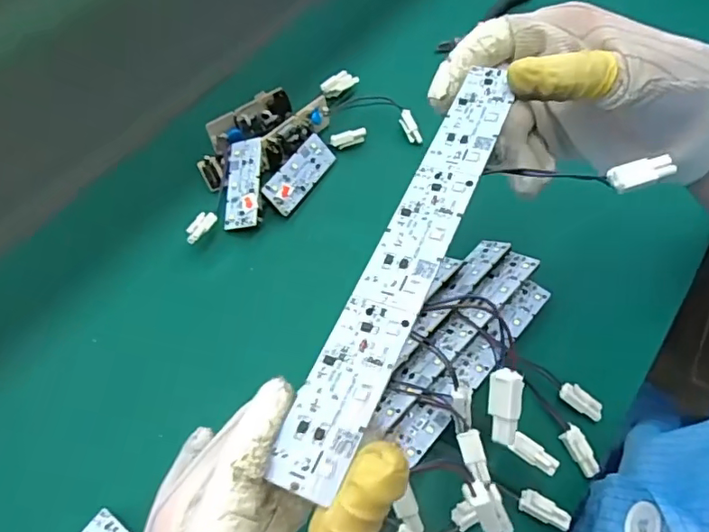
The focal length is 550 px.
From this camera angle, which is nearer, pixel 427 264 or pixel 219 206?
pixel 427 264

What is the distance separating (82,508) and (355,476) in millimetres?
249

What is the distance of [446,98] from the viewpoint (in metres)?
0.246

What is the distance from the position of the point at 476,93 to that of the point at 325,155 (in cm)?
17.8

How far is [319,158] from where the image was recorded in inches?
15.61

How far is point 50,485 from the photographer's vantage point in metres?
0.322

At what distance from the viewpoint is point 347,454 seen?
155mm

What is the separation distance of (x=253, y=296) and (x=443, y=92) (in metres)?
0.193

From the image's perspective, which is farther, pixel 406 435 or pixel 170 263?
pixel 170 263

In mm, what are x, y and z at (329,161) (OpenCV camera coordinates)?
(-18, -76, 401)

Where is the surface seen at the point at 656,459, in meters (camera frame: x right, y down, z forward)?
(0.136, 0.087, 0.249)

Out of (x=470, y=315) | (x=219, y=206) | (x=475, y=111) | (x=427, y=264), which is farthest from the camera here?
(x=219, y=206)

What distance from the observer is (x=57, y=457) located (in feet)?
1.085

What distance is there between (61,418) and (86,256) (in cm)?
10.3

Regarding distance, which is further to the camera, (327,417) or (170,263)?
(170,263)

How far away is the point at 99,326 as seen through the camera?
0.359m

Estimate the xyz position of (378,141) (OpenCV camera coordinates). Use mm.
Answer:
(18, -94, 415)

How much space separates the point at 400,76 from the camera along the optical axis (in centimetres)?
56.0

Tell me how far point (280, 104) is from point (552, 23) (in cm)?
21.2

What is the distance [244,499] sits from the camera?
0.147m

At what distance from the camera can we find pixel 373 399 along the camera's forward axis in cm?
16.4

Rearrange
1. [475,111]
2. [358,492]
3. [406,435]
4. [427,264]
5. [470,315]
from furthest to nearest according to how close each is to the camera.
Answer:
[470,315]
[406,435]
[475,111]
[427,264]
[358,492]

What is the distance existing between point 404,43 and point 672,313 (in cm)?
35.1
